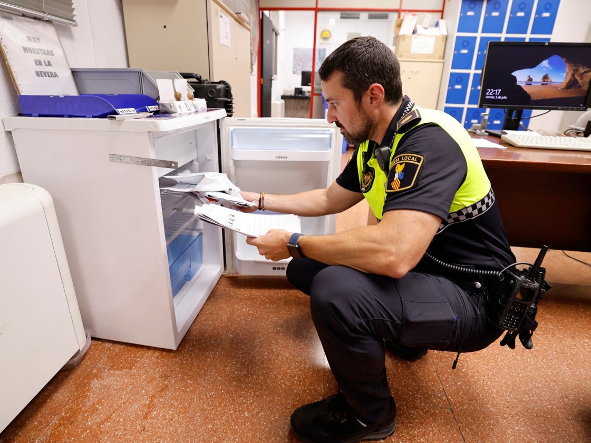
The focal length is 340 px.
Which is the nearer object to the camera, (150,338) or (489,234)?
(489,234)

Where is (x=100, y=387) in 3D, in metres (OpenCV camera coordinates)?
(-0.66, 0.56, 1.14)

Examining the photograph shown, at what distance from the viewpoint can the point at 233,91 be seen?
2.21m

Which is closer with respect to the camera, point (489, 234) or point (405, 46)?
point (489, 234)

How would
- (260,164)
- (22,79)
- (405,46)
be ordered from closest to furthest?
(22,79)
(260,164)
(405,46)

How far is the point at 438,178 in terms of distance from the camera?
81 cm

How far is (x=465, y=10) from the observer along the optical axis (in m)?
4.27

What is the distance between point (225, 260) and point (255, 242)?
2.97 ft

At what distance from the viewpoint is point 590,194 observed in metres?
1.78

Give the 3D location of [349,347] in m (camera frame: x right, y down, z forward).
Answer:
(0.14, 0.32, 0.86)

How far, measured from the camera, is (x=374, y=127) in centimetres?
102

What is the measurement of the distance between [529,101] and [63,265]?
2.31 m

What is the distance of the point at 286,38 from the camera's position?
22.3ft

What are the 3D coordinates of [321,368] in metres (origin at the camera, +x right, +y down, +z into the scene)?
(0.10, 0.54, 1.26)

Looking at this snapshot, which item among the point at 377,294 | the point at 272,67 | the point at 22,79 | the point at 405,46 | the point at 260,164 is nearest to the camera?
the point at 377,294

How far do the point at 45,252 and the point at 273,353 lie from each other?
2.78ft

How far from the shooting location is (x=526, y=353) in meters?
1.40

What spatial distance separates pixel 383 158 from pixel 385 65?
25cm

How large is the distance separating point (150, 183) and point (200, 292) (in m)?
0.71

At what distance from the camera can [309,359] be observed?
1300 millimetres

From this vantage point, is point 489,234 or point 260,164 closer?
point 489,234

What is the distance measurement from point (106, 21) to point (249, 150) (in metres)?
0.92

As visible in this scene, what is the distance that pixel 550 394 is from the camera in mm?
1199
